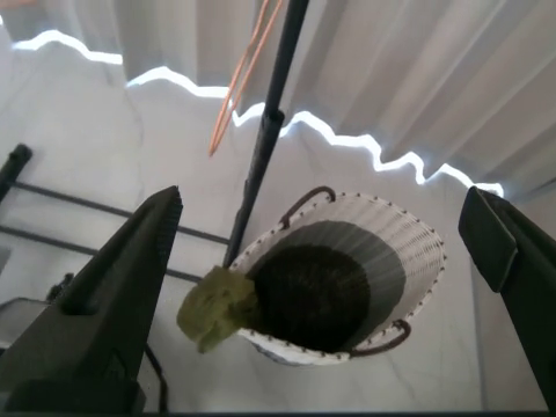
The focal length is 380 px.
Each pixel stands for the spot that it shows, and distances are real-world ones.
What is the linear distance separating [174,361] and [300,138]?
881 millimetres

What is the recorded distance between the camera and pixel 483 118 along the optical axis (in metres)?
1.193

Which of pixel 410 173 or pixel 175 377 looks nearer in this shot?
pixel 175 377

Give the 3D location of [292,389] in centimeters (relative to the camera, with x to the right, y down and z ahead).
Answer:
(4.2, 51.9, 106.2)

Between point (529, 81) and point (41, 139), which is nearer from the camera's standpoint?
point (529, 81)

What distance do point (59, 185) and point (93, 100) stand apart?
0.340 m

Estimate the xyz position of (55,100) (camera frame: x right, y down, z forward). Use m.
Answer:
(-0.760, -0.370, 1.292)

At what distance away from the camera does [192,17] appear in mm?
1154

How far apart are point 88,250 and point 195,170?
1.356ft

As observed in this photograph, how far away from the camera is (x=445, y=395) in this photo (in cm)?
114.1

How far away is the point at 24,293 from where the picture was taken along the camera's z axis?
3.398 ft

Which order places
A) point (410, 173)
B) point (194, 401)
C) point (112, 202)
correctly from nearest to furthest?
point (194, 401)
point (112, 202)
point (410, 173)

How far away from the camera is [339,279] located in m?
1.148

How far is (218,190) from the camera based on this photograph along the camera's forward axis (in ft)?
4.203

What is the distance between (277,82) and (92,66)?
1.161m

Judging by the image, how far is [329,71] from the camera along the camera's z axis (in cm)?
121.0

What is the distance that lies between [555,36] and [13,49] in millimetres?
1697

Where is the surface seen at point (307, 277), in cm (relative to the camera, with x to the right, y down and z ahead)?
(9.4, 21.7, 117.7)

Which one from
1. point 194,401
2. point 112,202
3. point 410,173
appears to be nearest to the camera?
point 194,401

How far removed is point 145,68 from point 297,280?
93.5 cm

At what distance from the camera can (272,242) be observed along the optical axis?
839 mm

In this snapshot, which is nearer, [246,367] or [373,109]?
[246,367]

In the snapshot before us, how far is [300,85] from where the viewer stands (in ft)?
4.099
